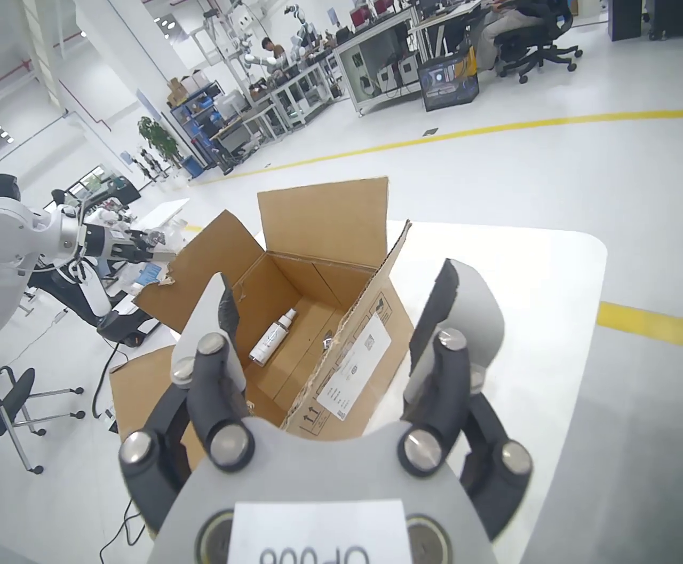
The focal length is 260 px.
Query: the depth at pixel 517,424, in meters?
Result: Pixel 517,424 has a depth from the camera of 0.292 meters.
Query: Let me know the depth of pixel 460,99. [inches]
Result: The range from the camera to pixel 460,99 is 92.4 inches.
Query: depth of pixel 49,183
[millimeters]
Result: In this image, the depth of pixel 49,183 is roughly 4711 millimeters.
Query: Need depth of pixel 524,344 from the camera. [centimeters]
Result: The z-distance from the camera to pixel 524,344 is 34.6 centimeters.
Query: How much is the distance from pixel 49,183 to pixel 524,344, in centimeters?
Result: A string stretched from pixel 49,183 to pixel 524,344 would measure 753.5 centimeters.
